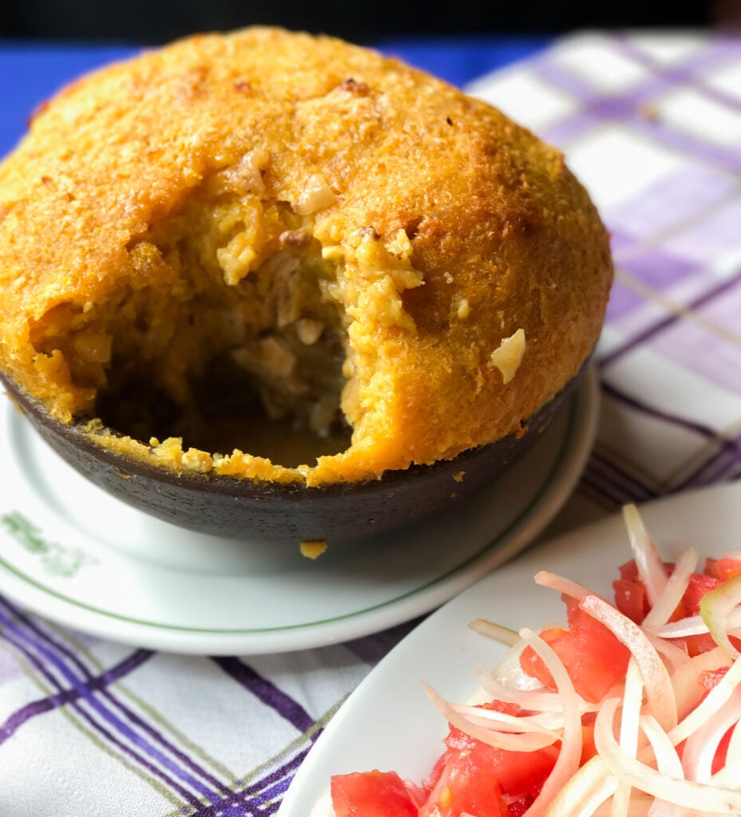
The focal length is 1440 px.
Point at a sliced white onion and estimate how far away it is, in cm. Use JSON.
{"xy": [641, 656], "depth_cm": 36.4}
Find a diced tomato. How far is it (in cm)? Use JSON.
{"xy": [581, 655], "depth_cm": 36.7}
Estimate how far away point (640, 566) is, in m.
0.39
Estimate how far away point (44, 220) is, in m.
0.39
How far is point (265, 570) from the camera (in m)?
0.41
